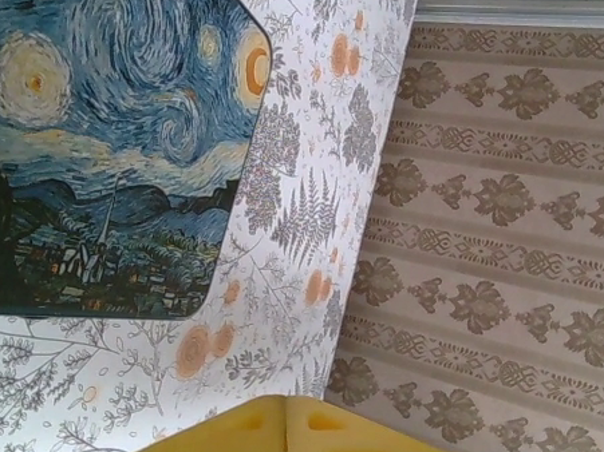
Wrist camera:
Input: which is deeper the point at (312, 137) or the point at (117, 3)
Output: point at (312, 137)
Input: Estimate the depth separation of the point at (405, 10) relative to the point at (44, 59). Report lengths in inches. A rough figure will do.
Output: 21
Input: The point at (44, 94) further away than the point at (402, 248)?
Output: No
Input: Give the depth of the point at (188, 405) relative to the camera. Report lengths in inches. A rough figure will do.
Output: 15
